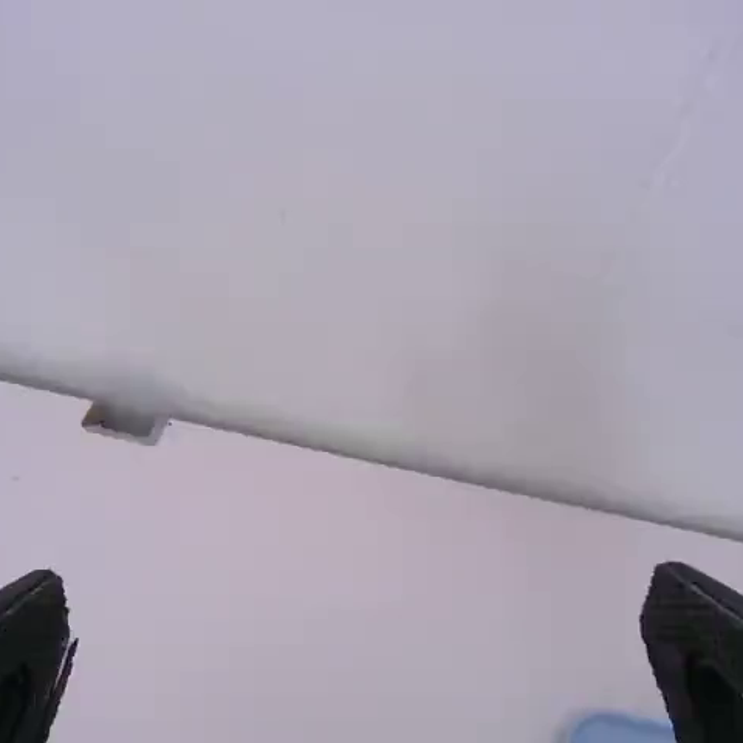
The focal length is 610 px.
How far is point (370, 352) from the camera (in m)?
0.46
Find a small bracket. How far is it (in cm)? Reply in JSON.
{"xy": [124, 423], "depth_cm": 51.0}
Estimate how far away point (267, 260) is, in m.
0.41
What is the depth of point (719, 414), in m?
0.44
